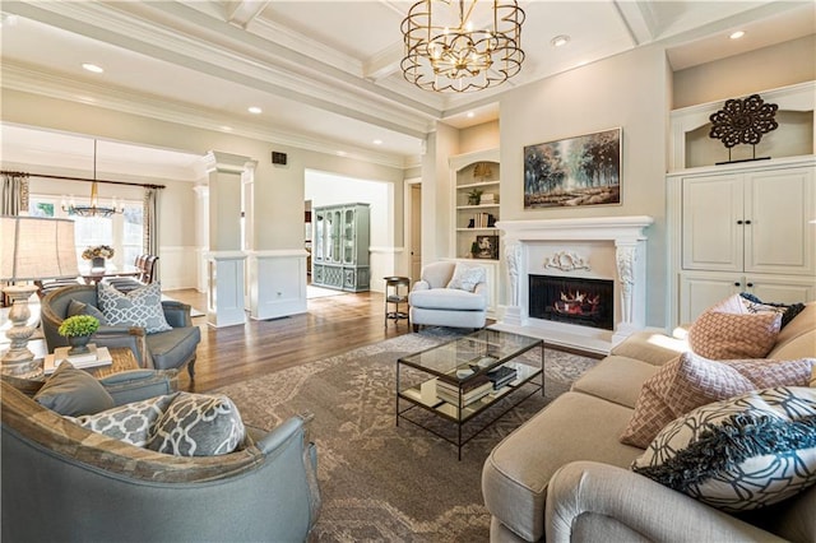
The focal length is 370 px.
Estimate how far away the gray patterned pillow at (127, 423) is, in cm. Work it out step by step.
Edge pixels: (64, 417), (177, 393)
True span ≈ 30.0 cm
Span in the image = √((177 - 64)² + (417 - 393)²) = 116 px
Distance from the camera = focal length · true span / span in the image = 370 · 30.0 / 116 = 95.7 cm
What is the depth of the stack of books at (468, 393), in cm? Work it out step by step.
Edge pixels: (435, 391), (493, 389)
True span ≈ 37.0 cm
Span in the image = √((493 - 435)² + (391 - 389)²) = 58 px
Distance from the camera = focal length · true span / span in the image = 370 · 37.0 / 58 = 236.0 cm
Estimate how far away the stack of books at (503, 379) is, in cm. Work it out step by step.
Edge pixels: (490, 382), (516, 369)
True span ≈ 20.1 cm
Span in the image = √((516 - 490)² + (382 - 369)²) = 29 px
Distance from the camera = focal length · true span / span in the image = 370 · 20.1 / 29 = 256.4 cm
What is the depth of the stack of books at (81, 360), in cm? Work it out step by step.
Edge pixels: (43, 362), (110, 354)
True span ≈ 36.0 cm
Span in the image = √((110 - 43)² + (362 - 354)²) = 67 px
Distance from the camera = focal length · true span / span in the image = 370 · 36.0 / 67 = 198.8 cm
